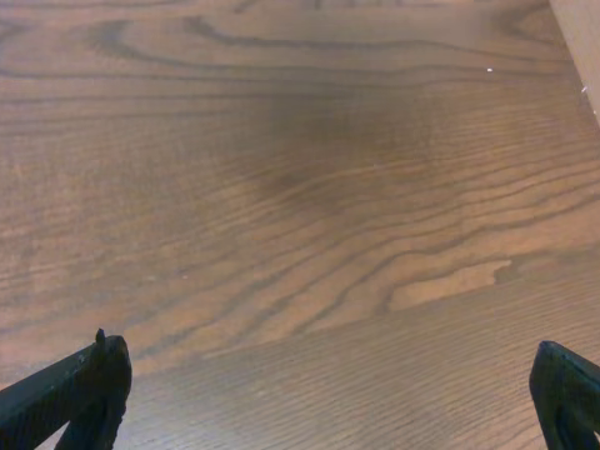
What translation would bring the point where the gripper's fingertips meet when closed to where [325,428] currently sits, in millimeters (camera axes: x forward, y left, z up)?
(200, -12, -114)

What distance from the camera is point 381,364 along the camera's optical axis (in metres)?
0.311

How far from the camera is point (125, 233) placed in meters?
0.311

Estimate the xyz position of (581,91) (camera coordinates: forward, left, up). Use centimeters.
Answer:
(40.5, -29.9, 14.1)

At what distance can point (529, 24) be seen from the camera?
1.367ft

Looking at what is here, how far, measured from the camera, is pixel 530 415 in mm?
316

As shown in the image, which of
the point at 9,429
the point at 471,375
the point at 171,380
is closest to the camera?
the point at 9,429

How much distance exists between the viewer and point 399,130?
1.190ft

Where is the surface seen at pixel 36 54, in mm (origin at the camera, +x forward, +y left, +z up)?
(335, 208, 136)

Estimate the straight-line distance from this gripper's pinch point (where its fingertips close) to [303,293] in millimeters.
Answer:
223

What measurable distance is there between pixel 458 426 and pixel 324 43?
13.72 inches

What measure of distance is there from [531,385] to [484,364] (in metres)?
0.260

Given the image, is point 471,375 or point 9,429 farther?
point 471,375

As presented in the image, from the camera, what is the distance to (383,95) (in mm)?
370

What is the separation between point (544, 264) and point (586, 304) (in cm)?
5.3

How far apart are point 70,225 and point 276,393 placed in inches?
7.63

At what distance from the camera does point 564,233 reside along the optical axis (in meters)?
0.361

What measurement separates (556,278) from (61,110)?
43.9 cm

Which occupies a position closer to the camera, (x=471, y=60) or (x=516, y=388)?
(x=516, y=388)

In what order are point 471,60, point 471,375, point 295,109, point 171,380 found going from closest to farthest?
1. point 171,380
2. point 471,375
3. point 295,109
4. point 471,60

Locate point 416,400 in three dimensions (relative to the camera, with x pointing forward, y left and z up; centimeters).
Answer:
(30.8, -9.1, -13.6)

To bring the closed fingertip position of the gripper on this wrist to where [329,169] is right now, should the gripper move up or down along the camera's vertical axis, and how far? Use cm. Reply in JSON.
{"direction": "up", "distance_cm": 8.2}

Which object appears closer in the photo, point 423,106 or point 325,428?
point 325,428

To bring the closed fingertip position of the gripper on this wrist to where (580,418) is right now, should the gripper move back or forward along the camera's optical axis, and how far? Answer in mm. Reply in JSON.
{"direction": "back", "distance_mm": 20}

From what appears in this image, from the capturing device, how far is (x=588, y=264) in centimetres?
35.7

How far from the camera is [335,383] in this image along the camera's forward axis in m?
0.303

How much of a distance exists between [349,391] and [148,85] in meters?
0.292
